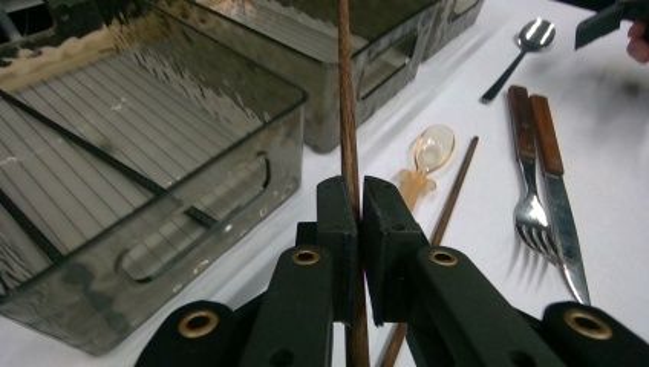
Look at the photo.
**Question:** Tell me how far into the scene the brown chopstick at (346,98) sits, measured from the camera.
**Answer:** Close to 141 mm.

**Question:** What depth would a depth sensor at the camera report for the spot at pixel (602,42)?
**Answer:** Roughly 408 mm from the viewpoint.

**Question:** What's the distance to the spot at pixel (351,172) from the camera position?
**Answer:** It's 113 mm away.

**Question:** From the camera, how far is the spot at pixel (293,230)?
**Answer:** I'd say 214 mm.

**Question:** camera to the spot at pixel (211,17) distance pls
**Answer:** Depth: 234 mm.

